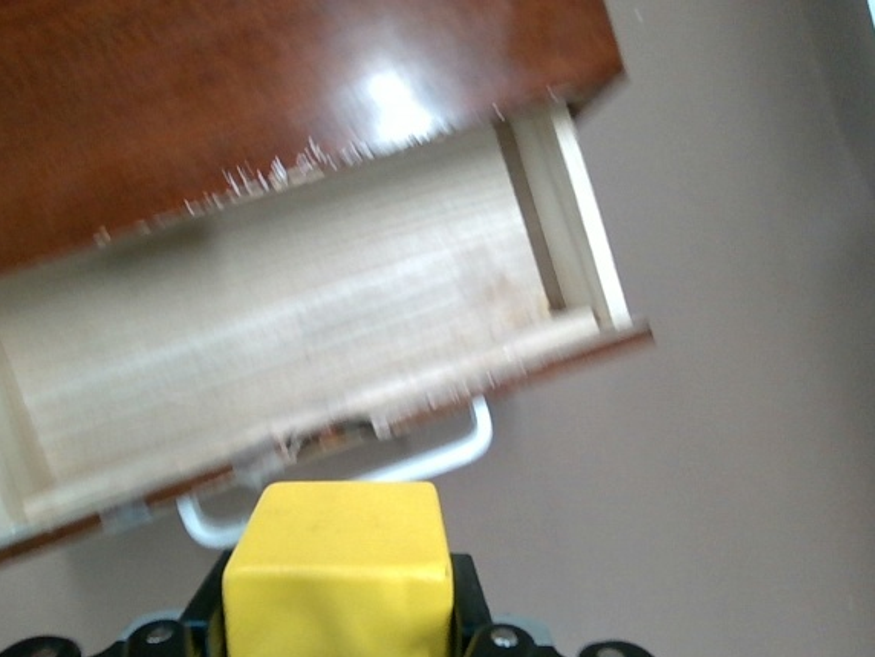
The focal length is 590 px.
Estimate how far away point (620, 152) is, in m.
0.469
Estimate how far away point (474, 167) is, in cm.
33.5
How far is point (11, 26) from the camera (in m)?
0.230
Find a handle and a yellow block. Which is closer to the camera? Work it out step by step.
Handle: pixel (213, 535), depth ≈ 29.7 cm
Yellow block: pixel (340, 578), depth ≈ 12.7 cm
Comparison: 12.7 < 29.7
Closer to the camera: yellow block
